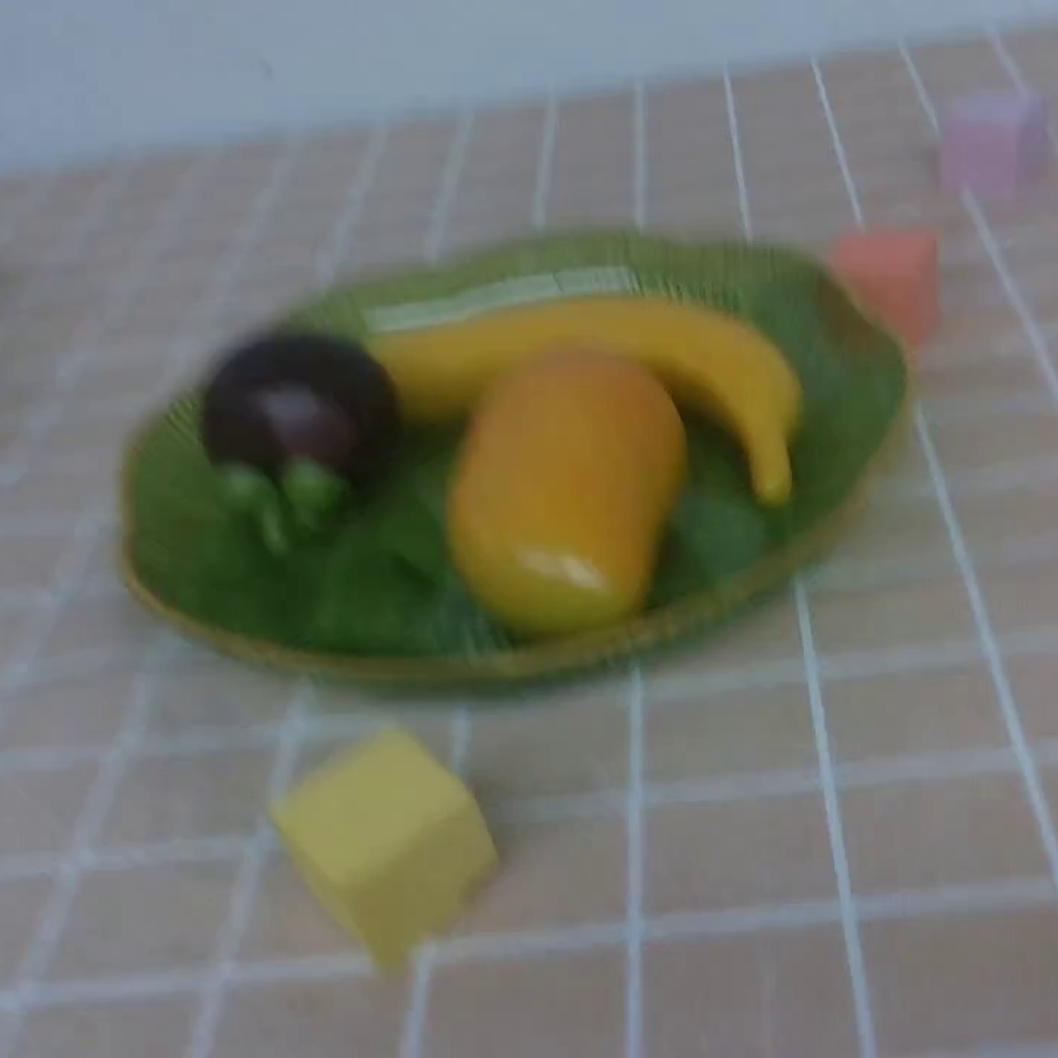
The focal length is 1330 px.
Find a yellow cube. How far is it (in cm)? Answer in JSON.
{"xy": [381, 825], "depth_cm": 29.7}
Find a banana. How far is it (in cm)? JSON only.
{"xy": [728, 376], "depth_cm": 42.6}
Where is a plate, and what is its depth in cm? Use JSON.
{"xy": [354, 612], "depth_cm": 41.1}
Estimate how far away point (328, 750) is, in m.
0.366
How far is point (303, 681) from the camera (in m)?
0.390
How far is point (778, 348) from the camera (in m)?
0.470
